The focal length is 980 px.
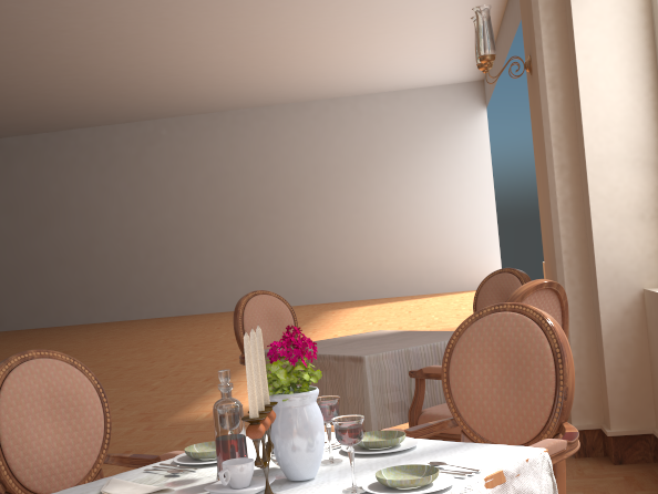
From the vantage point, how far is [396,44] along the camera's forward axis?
1469 cm

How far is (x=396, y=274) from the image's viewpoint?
19.3 metres

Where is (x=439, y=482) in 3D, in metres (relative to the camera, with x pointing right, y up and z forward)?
(0.20, -0.43, 1.81)

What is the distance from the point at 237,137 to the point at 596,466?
15.6m

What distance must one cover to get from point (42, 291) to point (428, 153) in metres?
8.35

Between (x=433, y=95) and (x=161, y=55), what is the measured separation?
6.99 m

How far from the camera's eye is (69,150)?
20.0 m

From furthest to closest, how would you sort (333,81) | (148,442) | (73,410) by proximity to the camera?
1. (333,81)
2. (148,442)
3. (73,410)

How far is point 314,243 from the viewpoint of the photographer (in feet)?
63.7

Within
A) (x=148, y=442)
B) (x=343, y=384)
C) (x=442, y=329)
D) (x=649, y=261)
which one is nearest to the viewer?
(x=343, y=384)

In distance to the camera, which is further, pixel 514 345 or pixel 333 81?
pixel 333 81

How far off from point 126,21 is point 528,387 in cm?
990

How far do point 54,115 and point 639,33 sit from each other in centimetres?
1495

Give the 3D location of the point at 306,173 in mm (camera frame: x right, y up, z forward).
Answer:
(-453, 1454, 19424)

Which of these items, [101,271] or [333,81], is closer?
[333,81]

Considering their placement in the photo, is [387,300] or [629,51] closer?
[629,51]

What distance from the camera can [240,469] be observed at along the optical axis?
6.07 ft

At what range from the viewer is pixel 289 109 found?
766 inches

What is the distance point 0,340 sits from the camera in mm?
17311

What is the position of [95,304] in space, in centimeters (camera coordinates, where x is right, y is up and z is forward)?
(-478, -117, 1993)

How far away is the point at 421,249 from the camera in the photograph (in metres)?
19.2

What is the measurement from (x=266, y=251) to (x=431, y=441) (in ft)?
57.1

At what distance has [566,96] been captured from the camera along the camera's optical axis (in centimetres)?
476
